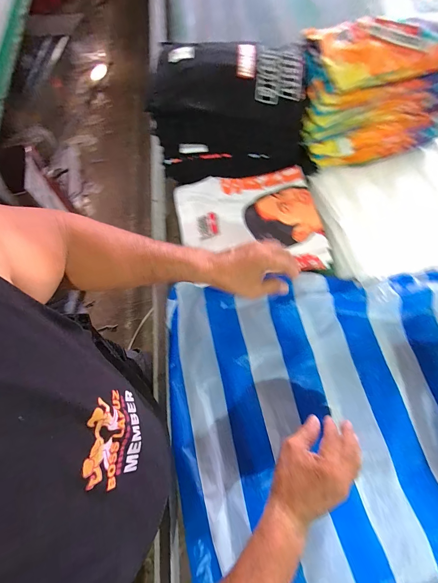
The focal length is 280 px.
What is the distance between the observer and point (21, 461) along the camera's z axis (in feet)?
0.534

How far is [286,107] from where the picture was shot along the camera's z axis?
1.709 ft

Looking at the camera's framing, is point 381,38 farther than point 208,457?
Yes

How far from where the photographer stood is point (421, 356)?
0.485m

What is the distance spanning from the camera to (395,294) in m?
0.495

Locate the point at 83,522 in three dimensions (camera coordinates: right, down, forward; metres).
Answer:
(-0.098, 0.167, 0.202)

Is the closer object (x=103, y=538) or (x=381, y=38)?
(x=103, y=538)

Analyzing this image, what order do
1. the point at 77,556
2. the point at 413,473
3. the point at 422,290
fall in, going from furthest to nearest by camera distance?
the point at 422,290
the point at 413,473
the point at 77,556

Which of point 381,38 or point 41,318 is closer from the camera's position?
point 41,318

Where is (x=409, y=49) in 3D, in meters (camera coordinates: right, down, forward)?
(0.347, -0.440, 0.507)

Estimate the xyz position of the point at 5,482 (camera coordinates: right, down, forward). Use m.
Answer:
(-0.117, 0.104, 0.152)

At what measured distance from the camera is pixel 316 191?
59.4 centimetres

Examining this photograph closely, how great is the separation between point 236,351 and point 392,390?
28.1 cm

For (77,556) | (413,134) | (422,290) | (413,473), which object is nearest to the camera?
(77,556)

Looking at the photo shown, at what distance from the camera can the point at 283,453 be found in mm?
372

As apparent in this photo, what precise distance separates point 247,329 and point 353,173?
427mm

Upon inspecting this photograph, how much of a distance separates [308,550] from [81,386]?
0.418 meters

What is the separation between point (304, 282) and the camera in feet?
1.692

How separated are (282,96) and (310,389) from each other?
0.532 m

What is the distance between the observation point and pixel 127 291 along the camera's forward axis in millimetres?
1483

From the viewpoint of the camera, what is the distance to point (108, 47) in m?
2.094

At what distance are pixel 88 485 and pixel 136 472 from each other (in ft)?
0.253

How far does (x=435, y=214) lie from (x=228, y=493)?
2.354 feet
